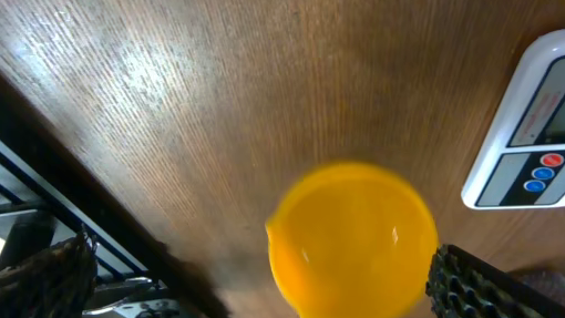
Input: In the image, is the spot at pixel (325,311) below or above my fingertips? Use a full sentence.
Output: The spot at pixel (325,311) appears below the fingertips in the image.
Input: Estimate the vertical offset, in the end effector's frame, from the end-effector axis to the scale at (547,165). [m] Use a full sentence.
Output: In the gripper's own frame, the vertical correction needed to align with the scale at (547,165) is 0.045m down.
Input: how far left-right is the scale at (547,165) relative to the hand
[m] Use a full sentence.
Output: Laterally, the scale at (547,165) lies away from the gripper tips by 0.177m right.
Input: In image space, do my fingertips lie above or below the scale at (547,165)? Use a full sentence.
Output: The fingertips appear below the scale at (547,165) in the picture.
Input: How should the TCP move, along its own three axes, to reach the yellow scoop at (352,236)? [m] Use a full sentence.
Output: The hand-frame displacement from the fingertips to the yellow scoop at (352,236) is 0.036m right, 0.034m down and 0.047m forward.
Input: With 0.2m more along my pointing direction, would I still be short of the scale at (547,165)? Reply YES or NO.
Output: NO
